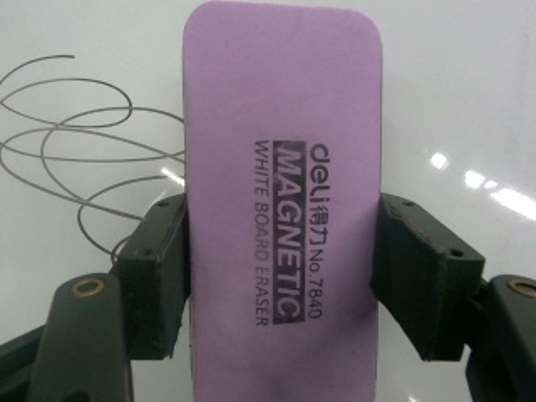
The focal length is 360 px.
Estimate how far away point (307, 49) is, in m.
0.09
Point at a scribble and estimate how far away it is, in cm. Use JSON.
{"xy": [51, 128], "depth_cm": 16.1}
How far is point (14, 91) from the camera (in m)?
0.17
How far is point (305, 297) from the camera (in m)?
0.09
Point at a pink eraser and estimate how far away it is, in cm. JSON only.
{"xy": [282, 62], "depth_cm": 8.9}
